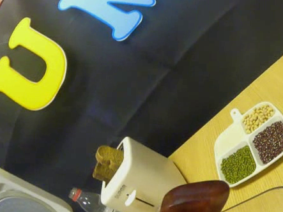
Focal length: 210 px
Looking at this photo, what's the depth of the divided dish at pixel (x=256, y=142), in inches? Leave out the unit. 11.9
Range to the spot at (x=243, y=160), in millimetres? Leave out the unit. 300
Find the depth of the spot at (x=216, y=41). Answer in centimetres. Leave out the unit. 49.3
